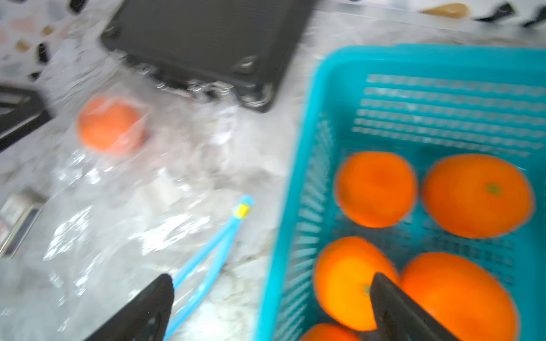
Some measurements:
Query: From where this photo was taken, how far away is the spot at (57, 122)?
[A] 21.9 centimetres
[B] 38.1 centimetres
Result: B
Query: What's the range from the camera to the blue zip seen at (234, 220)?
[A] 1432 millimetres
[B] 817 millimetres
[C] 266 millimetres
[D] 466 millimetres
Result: C
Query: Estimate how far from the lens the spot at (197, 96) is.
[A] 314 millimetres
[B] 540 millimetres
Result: A
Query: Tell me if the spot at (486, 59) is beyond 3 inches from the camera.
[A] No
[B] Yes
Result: B
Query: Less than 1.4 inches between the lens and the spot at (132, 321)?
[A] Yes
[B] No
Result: B
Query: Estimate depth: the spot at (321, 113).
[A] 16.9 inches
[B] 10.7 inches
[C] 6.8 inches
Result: C
